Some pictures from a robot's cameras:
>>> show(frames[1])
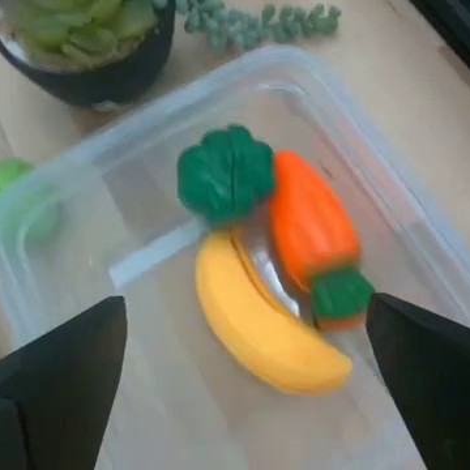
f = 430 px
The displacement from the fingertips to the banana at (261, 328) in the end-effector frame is 1.4 cm right, 5.1 cm down and 7.1 cm forward.
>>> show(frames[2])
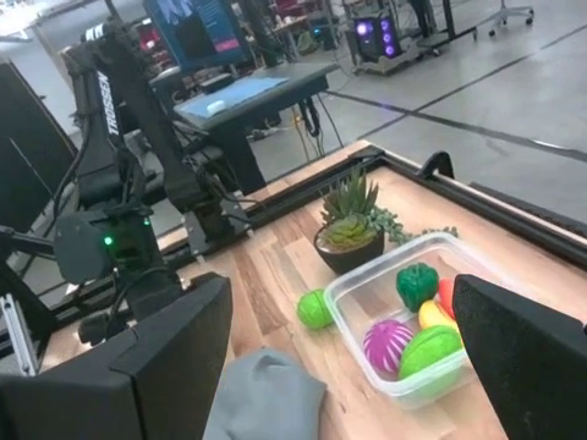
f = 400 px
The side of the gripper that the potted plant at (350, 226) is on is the right.
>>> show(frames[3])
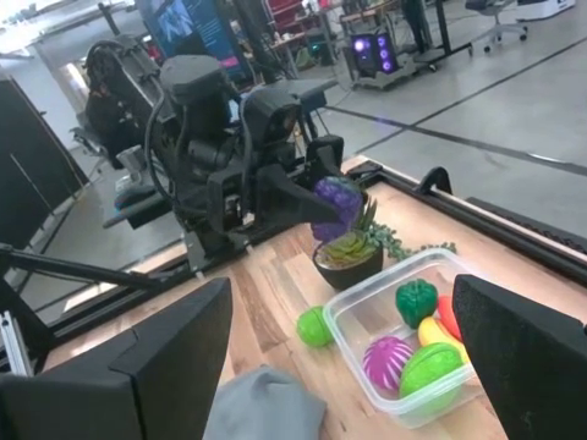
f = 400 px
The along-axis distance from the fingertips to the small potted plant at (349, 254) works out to 38.4 cm.
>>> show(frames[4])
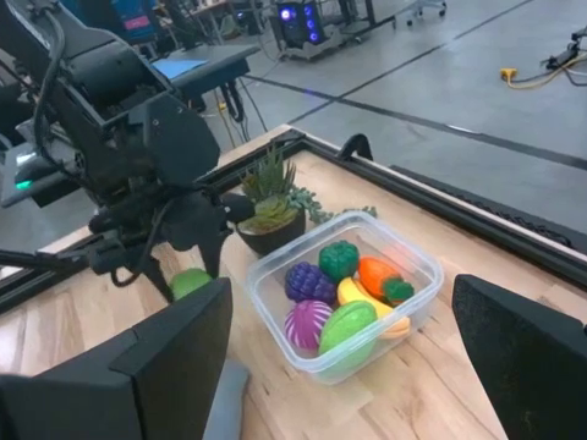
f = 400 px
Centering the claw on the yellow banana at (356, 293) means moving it 4.3 cm right and 16.6 cm down.
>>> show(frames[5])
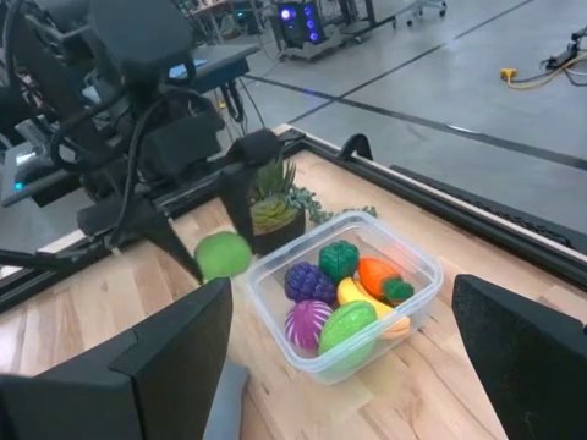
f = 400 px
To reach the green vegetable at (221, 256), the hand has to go left.
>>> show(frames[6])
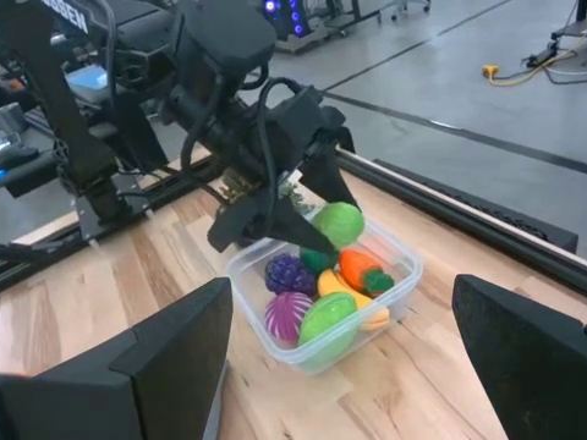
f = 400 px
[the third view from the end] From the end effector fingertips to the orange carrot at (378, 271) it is 33.5 cm.
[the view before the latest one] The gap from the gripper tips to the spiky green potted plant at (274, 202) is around 43.9 cm.
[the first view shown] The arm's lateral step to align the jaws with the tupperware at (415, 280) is 10.0 cm right.
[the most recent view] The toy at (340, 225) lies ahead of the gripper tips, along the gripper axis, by 24.4 cm.
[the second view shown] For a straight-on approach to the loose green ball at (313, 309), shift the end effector 0.2 cm left and 22.0 cm down.
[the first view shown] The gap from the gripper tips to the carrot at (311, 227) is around 9.9 cm.
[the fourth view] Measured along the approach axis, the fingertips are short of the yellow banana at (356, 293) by 27.7 cm.
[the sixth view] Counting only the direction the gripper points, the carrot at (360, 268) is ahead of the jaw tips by 29.3 cm.
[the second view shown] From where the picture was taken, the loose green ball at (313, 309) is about 49.4 cm away.
